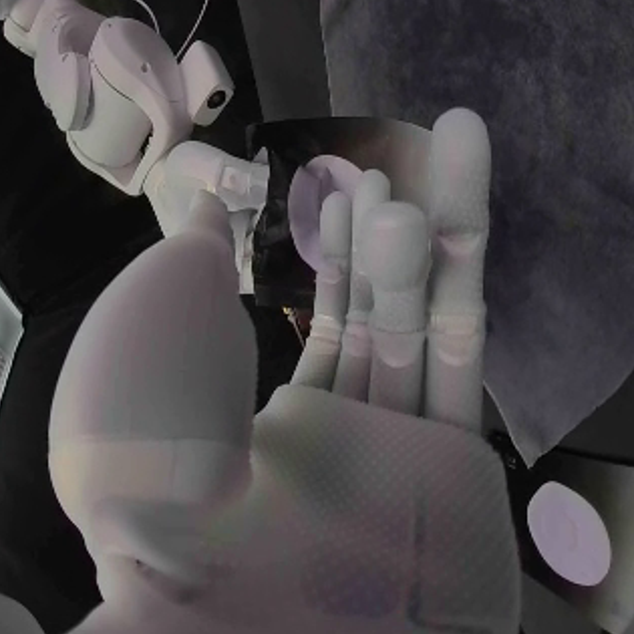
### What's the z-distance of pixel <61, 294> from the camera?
1059 millimetres

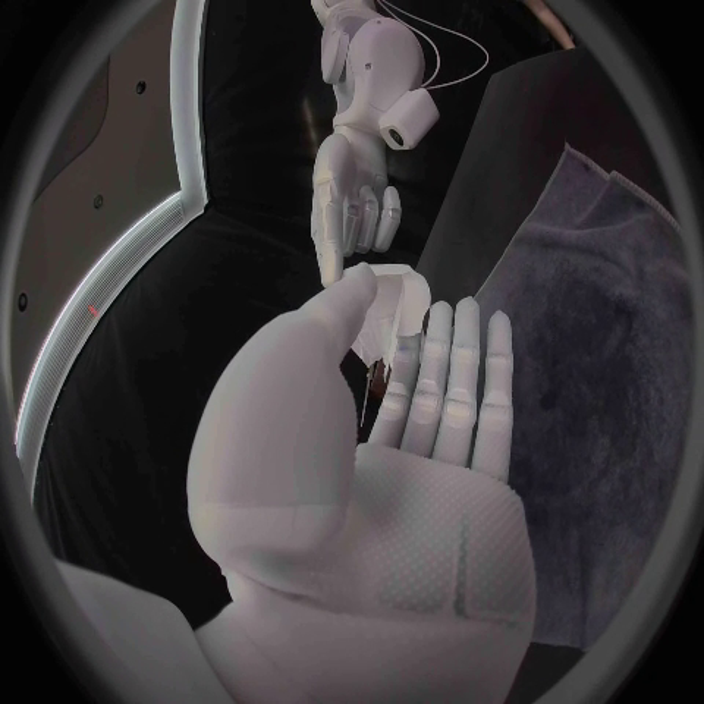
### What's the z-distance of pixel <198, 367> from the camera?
762 millimetres

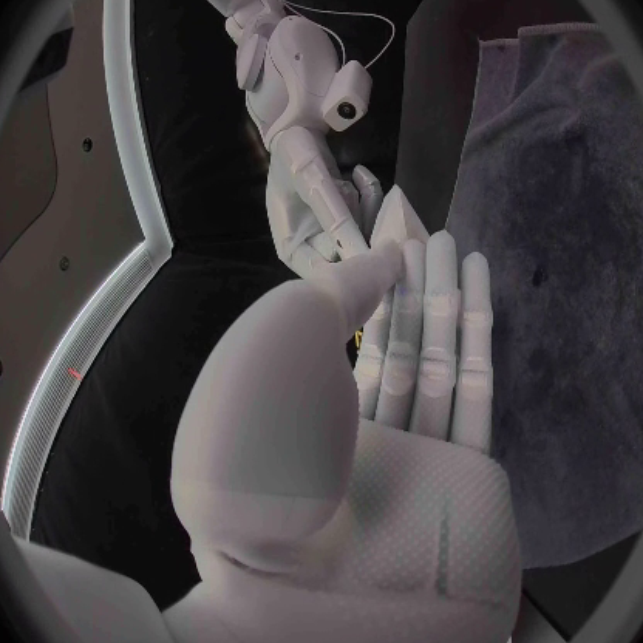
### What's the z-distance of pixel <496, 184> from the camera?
139 millimetres

